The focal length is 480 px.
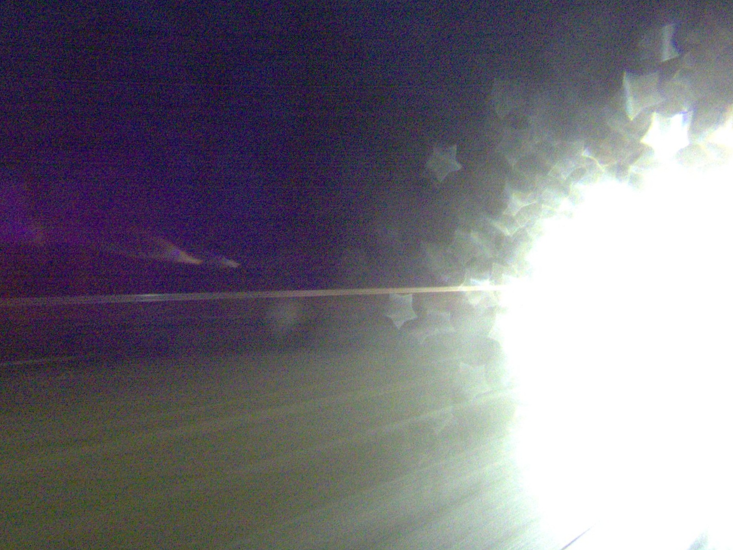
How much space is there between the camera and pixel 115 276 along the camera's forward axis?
28.1m

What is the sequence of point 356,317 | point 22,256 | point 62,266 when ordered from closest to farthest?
1. point 356,317
2. point 22,256
3. point 62,266

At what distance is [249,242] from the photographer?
66.1 metres

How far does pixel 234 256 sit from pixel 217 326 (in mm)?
53289

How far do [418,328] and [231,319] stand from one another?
20.8 ft

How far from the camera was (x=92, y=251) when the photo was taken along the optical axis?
28533 mm

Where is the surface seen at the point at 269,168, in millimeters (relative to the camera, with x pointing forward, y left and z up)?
(31648, 6452, 6833)

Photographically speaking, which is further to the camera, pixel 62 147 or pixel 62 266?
pixel 62 266

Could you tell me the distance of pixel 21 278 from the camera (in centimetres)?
3490

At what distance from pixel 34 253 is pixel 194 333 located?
32521 mm

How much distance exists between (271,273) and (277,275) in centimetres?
40

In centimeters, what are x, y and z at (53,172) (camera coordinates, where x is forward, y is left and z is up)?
(2900, 1943, 615)

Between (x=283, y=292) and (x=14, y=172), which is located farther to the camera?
(x=14, y=172)

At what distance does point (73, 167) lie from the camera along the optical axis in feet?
96.9

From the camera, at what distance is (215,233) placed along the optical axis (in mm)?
34592

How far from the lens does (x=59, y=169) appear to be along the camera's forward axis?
100ft

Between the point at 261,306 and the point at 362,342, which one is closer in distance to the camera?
the point at 362,342

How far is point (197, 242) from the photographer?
32.4m

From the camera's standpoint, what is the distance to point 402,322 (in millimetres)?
13258

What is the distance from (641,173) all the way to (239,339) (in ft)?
238

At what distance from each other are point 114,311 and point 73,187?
11648 millimetres

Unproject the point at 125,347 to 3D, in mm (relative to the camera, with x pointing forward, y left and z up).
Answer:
(8487, 4315, -1256)

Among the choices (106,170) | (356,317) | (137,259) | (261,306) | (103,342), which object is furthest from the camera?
(137,259)
